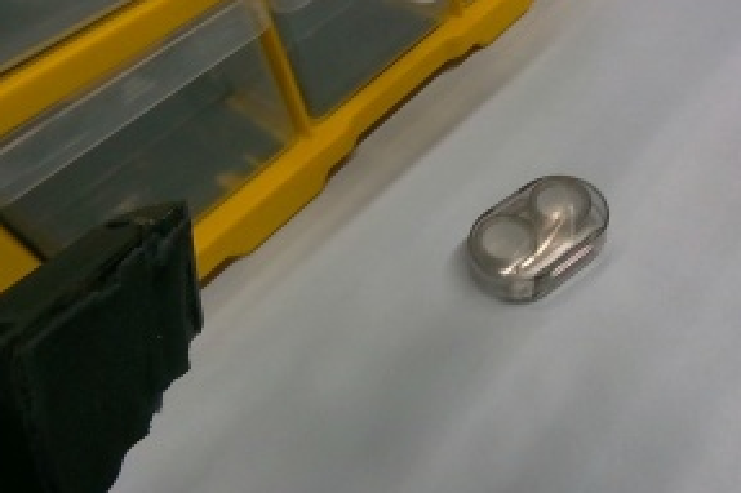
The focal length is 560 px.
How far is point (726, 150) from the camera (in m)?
0.271
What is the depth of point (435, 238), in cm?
25.8
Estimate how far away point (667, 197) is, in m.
0.257
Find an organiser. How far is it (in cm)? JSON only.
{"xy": [163, 138], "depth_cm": 21.8}
